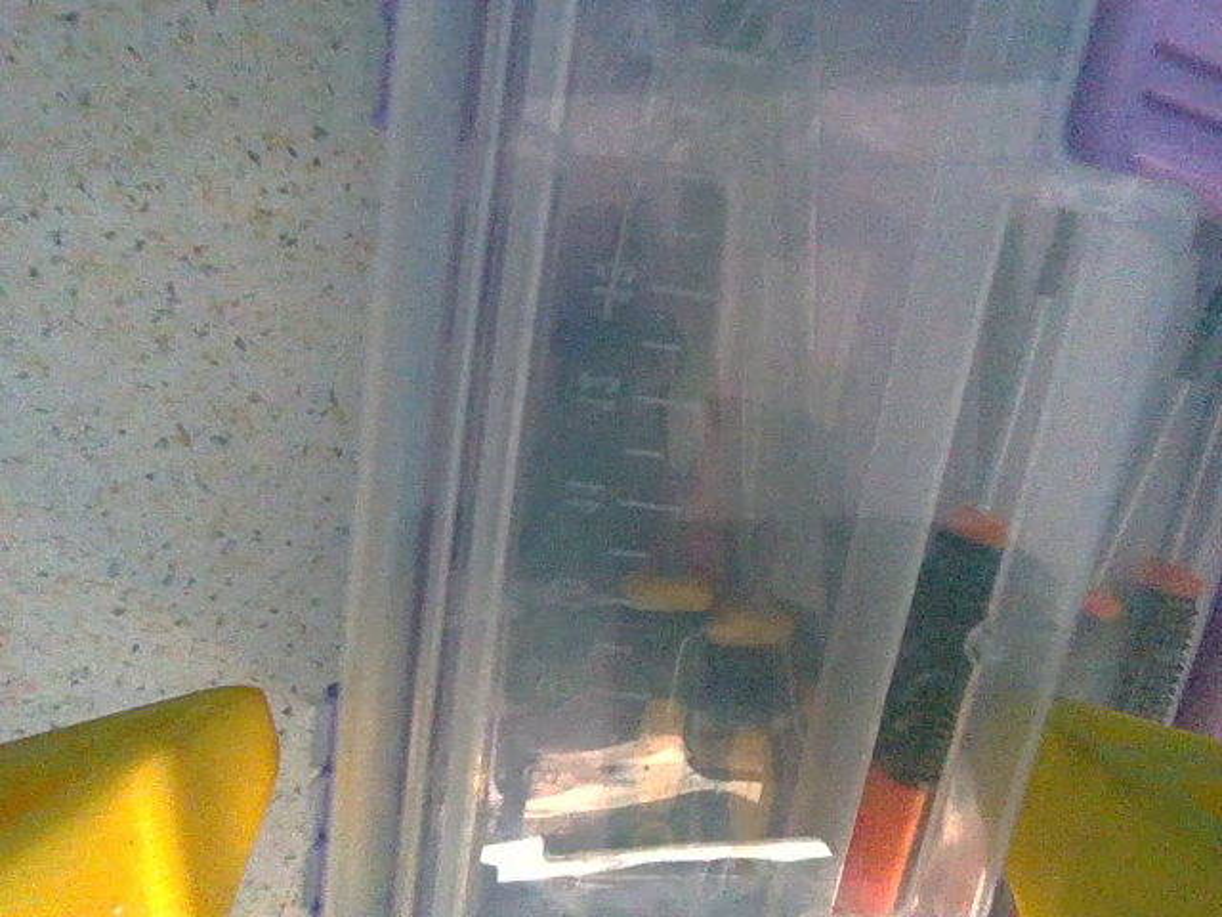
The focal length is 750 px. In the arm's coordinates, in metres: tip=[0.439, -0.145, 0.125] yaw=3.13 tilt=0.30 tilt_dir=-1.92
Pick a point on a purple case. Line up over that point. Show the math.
Purple case: at (1148, 104)
Spot straight below the gripper: (582, 510)
Gap right in the picture ≈ 0.140 m
Gap up in the picture ≈ 0.104 m
Picture right, in the arm's axes = (cos(yaw), sin(yaw)) = (cos(3.13), sin(3.13)) = (-1.000, 0.012)
Picture up, in the arm's axes = (-sin(yaw), cos(yaw)) = (-0.012, -1.000)
Move = gap right × picture right + gap up × picture up = 0.140 × (-1.000, 0.012) + 0.104 × (-0.012, -1.000) = (-0.141, -0.102) m
New position = tip + move = (0.439, -0.145) + (-0.141, -0.102) = (0.298, -0.247) m
Length of the move = √((-0.141)² + (-0.102)²) = 0.174 m
Lined up before the move (within 0.02 m)? 0.174 ≥ 0.02, so no
